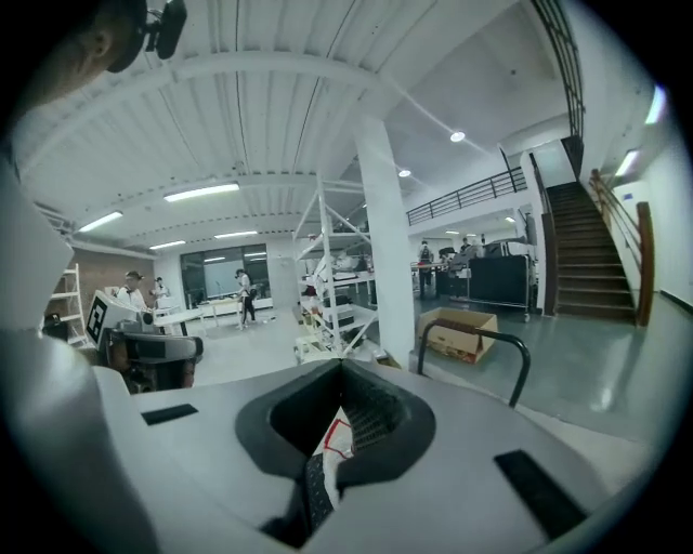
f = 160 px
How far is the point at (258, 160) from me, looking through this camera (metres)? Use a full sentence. From the viewpoint of this photo, the point at (258, 160) is 1.96 meters away.
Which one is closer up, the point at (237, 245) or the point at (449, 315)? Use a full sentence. In the comparison between the point at (237, 245) and the point at (449, 315), the closer to the camera is the point at (449, 315).
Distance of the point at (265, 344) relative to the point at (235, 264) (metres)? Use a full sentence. The point at (235, 264) and the point at (265, 344) are 4.03 meters apart.
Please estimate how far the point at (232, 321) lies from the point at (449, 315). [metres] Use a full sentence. A straight line from the point at (232, 321) to the point at (449, 315) would be 5.45 meters long.
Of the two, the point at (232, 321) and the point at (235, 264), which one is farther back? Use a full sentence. Looking at the point at (232, 321) and the point at (235, 264), the one further back is the point at (235, 264).
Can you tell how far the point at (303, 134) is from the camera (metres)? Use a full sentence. Seen from the camera, the point at (303, 134) lies at a depth of 1.66 meters.
